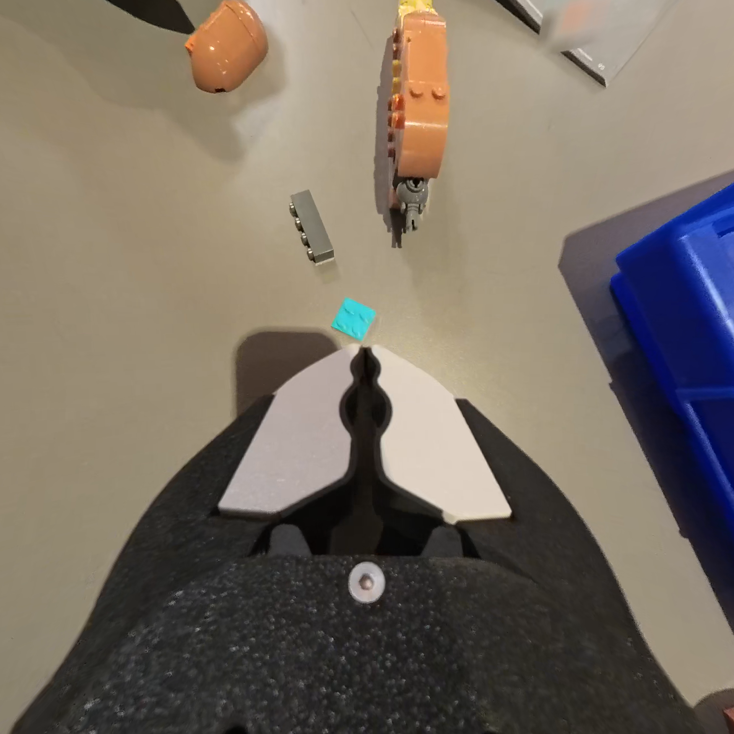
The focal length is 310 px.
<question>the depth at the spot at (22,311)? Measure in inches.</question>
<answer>5.4 inches.</answer>
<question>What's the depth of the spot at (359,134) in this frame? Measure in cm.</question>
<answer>15.9 centimeters.</answer>
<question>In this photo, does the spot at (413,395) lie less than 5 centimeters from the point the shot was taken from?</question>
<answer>No.</answer>
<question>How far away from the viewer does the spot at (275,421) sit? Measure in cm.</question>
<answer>8.6 centimeters.</answer>
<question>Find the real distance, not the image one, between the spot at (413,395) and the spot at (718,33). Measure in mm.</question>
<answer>291 millimeters.</answer>
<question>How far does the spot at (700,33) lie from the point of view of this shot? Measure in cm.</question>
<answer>17.9 centimeters.</answer>
